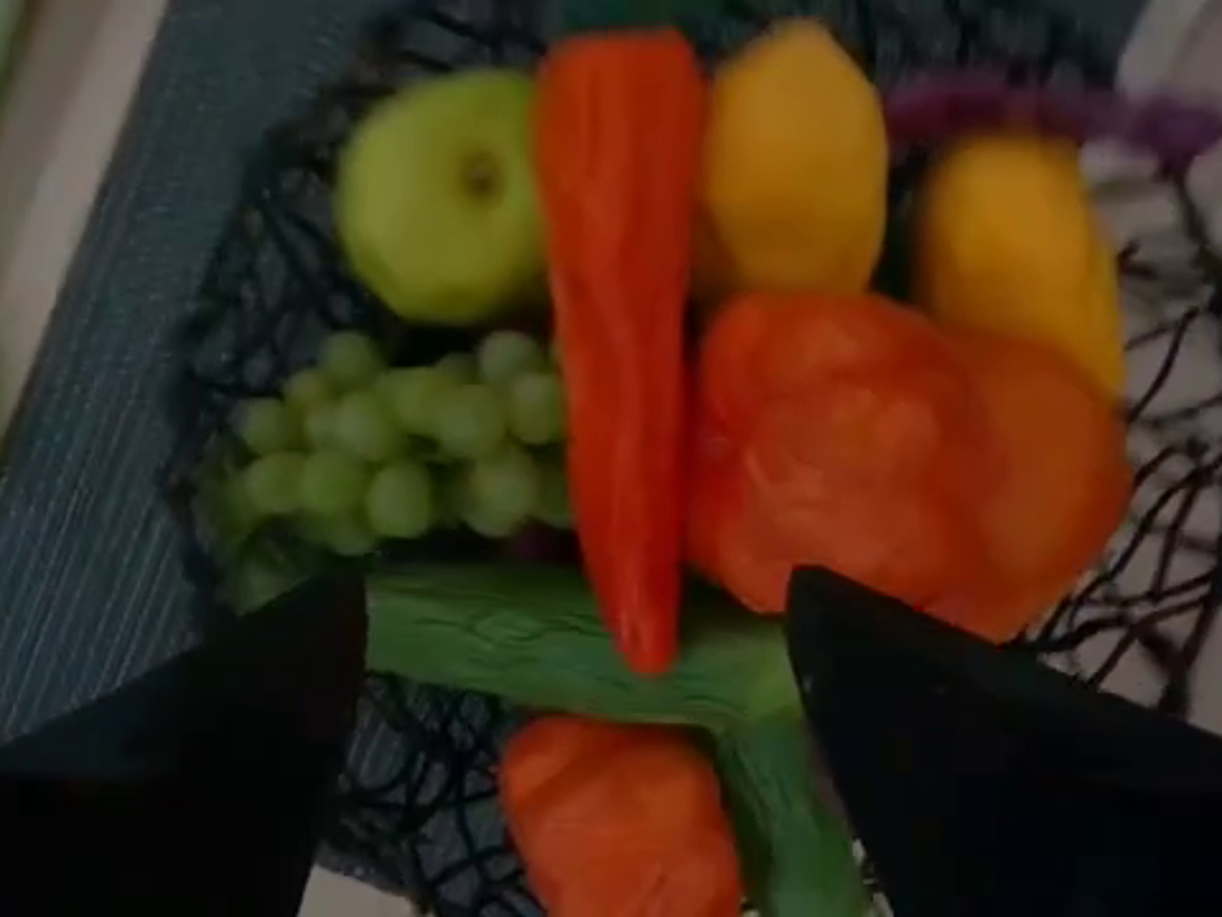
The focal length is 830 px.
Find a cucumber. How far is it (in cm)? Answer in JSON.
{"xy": [482, 627], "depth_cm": 22.6}
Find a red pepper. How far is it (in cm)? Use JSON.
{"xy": [622, 80], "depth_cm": 19.2}
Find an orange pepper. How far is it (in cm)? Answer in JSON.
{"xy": [612, 790], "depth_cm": 21.1}
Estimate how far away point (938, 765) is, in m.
0.08
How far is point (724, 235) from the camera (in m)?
0.20
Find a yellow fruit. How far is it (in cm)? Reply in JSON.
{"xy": [1011, 253], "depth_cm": 22.1}
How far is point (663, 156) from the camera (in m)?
0.19
